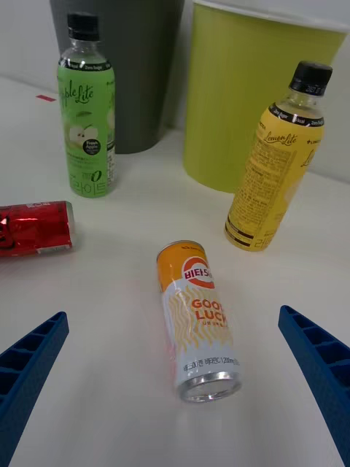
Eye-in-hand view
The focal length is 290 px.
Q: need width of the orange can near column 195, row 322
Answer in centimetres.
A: 4.9 centimetres
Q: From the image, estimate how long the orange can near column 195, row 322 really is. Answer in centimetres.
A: 13.9 centimetres
